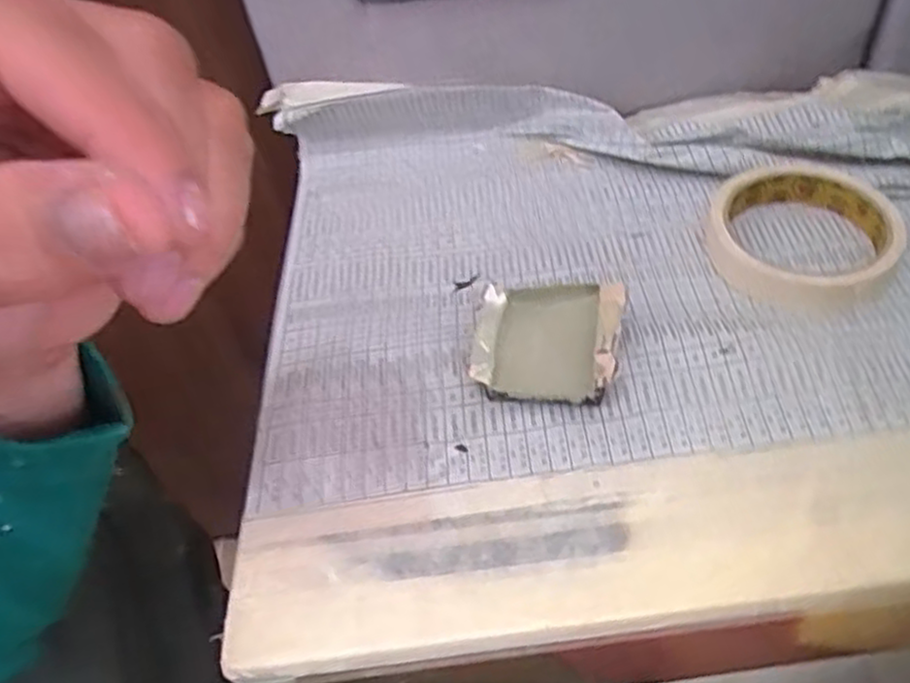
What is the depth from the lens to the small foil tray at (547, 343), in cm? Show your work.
Edge pixels: (470, 343), (617, 343)
Physical span parallel to the image plane ~ 6.3 cm
Span in pixels = 617 - 470 = 147 px
Focal length ~ 740 px
Depth = focal length * physical span / span in pixels = 740 * 6.3 / 147 = 31.7 cm
